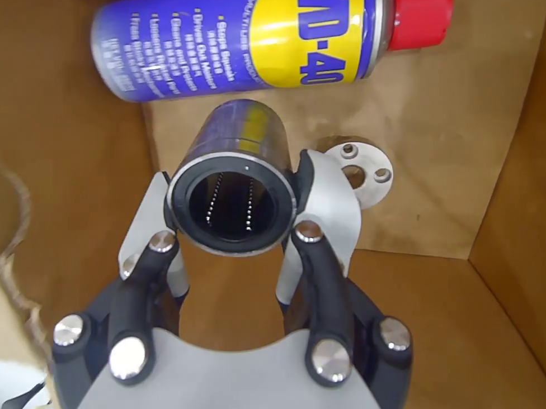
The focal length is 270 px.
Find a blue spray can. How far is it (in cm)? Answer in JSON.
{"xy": [318, 22], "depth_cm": 12.1}
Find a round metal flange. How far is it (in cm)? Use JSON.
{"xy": [368, 170], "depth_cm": 18.9}
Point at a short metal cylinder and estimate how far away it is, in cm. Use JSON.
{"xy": [231, 196], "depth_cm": 12.1}
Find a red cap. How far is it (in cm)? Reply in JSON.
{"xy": [422, 6], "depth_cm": 12.0}
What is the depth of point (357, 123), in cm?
19.7
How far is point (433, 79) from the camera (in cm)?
17.2
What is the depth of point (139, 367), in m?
0.05
